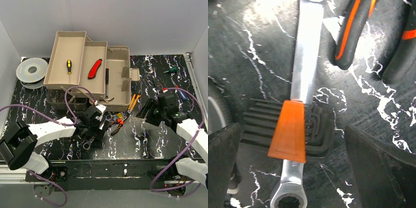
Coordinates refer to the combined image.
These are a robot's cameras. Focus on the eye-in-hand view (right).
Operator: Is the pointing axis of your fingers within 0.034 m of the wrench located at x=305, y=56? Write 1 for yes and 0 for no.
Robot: 0
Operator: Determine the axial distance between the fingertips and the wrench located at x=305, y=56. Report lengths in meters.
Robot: 0.033 m
